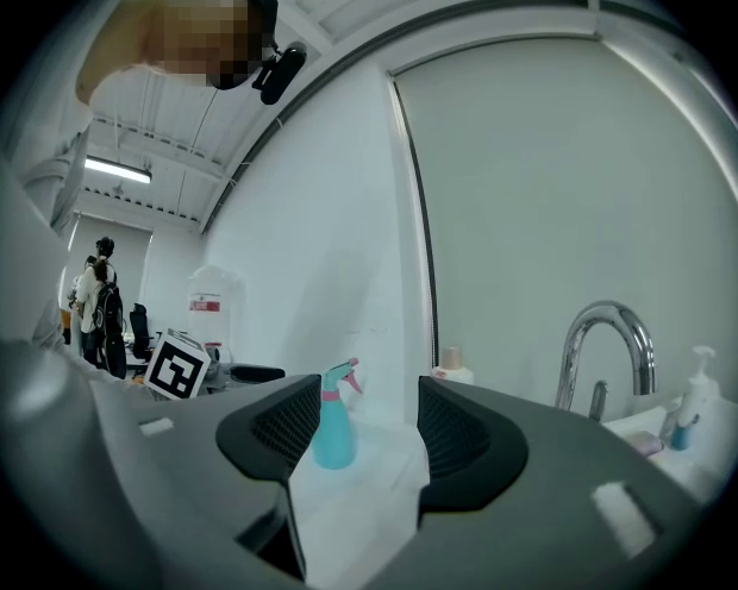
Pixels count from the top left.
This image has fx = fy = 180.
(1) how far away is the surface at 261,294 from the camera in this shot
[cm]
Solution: 73.1
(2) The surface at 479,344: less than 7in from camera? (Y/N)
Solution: N
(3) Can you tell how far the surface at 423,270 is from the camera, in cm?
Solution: 48.7
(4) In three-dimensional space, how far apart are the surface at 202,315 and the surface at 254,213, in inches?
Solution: 27.7
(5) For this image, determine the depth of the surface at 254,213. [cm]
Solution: 98.8
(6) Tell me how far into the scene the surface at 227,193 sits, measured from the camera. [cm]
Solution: 191.6
